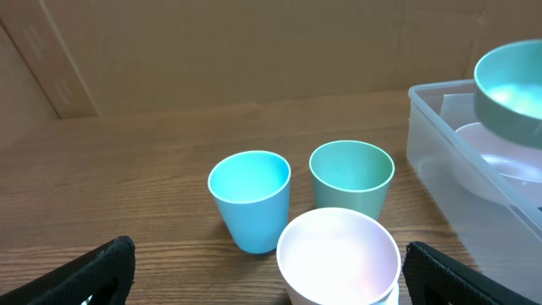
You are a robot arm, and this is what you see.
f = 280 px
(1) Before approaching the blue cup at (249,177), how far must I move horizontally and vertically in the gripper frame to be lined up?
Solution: Aligning the claw with the blue cup at (249,177) in the gripper's own frame takes 2.4 cm to the left and 7.8 cm down.
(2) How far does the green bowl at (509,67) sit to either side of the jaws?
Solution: My estimate is 23.6 cm to the right.
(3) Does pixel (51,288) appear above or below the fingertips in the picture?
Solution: Pixel (51,288) appears below the fingertips in the picture.
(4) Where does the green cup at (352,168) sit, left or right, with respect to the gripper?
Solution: Right, no doubt.
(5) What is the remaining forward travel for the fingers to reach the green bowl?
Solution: Something like 21.1 cm.
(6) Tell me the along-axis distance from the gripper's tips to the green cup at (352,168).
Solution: 18.6 cm ahead.
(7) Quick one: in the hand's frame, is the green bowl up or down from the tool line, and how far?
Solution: Just 3.0 cm up.
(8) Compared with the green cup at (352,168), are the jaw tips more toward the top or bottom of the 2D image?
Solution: The jaw tips are nearer the bottom of the 2D image than the green cup at (352,168).
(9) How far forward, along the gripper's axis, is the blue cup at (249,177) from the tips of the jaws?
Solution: Still 17.9 cm.
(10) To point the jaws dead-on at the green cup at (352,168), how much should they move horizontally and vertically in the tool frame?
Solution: To line the gripper up with the green cup at (352,168) in its own frame, it should move 8.6 cm to the right and 7.1 cm down.
